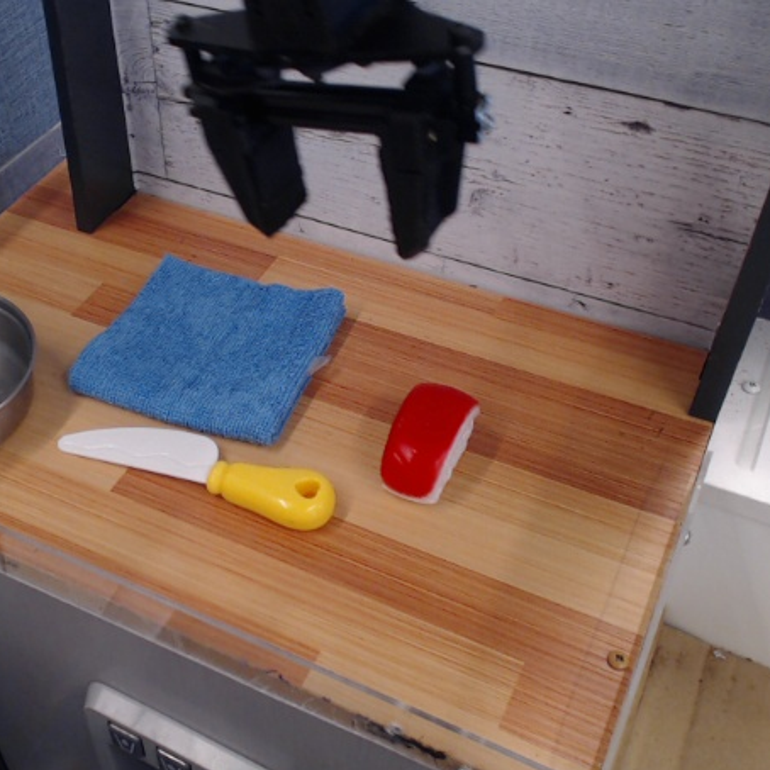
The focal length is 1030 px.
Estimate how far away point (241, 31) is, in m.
0.305
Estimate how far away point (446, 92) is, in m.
0.285
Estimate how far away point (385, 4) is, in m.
0.296
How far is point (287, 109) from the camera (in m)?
0.311
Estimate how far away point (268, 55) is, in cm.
29.1
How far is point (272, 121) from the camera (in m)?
0.317
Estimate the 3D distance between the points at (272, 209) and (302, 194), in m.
0.019
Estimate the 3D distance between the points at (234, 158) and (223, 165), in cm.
0.7
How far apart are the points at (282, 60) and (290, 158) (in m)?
0.058
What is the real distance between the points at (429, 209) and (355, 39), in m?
0.052
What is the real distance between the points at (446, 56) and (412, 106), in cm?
1.7
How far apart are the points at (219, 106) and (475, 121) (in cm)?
8.0
